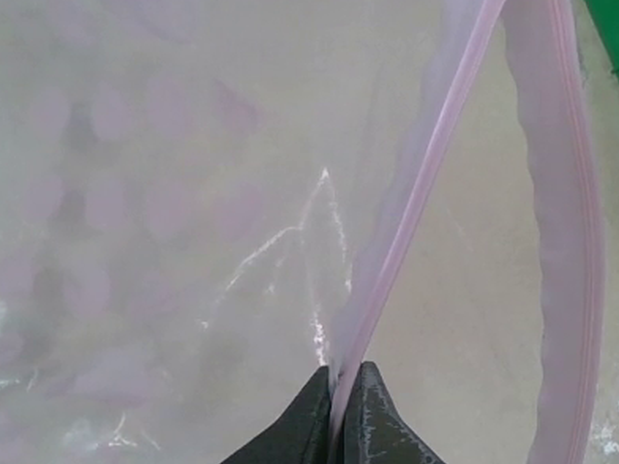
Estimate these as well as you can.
Estimate how far the spot at pixel (41, 430) lies from the spot at pixel (27, 171) in the physical scene. In cm, please. Just the number.
12.8
Tell me how far into the scene the spot at pixel (27, 171) sits, measured from the camera. In cm, please. Just the number.
35.9
How far is the spot at pixel (498, 433) from the spot at pixel (308, 362)? In cm, please. Just the number.
10.5
How far is the spot at pixel (397, 127) to the spot at pixel (220, 157)? In cm, please. Just the number.
9.6
what is distance of the spot at pixel (308, 362) to the camera
In cm, please. Just the number.
34.3
